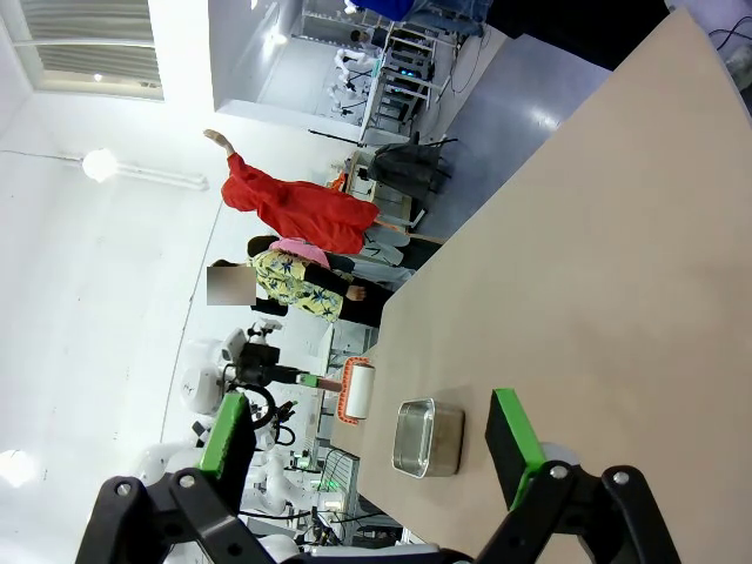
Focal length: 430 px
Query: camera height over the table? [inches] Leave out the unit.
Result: 12
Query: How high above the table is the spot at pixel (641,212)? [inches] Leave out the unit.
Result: 0
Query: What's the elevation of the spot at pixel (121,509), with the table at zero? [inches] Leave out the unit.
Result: 13
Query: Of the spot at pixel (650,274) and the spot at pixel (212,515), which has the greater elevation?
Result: spot at pixel (212,515)
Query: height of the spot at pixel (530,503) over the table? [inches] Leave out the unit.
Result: 9
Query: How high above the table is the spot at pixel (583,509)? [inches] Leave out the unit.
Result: 9
